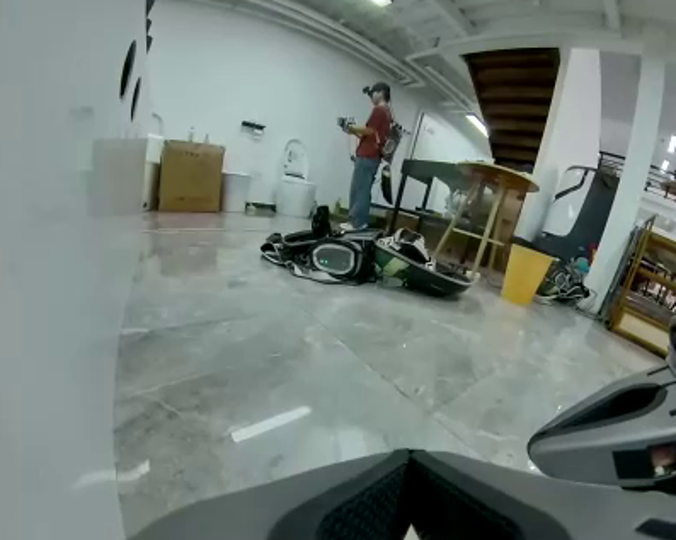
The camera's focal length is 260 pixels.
depth of point (412, 145)
Answer in m. Reply in plain English. Around 4.40 m.
What's the z-distance of point (217, 471) from the camera? Answer in m. Reply in plain English. It's 0.21 m away.
Point (269, 159) — depth? Answer in m. Reply in plain English. Looks like 3.35 m.
